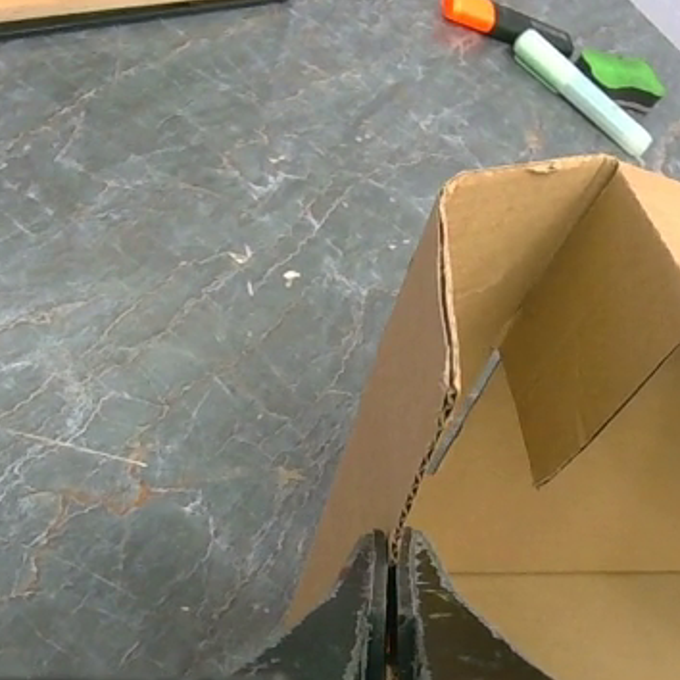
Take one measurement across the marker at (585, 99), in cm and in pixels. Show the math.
Physical span ≈ 11.6 cm
Opposite edges: (519, 39), (643, 152)
Span in pixels = √((643 − 519)² + (152 − 39)²) = 168 px
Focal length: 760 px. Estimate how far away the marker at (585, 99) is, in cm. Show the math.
Distance from the camera = focal length × physical span / span in pixels = 760 × 11.6 / 168 = 52.5 cm
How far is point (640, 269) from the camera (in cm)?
16.7
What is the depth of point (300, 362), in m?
0.334
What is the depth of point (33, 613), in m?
0.244
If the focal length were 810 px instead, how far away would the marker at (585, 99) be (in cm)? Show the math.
Distance from the camera = focal length × physical span / span in pixels = 810 × 11.6 / 168 = 55.9 cm
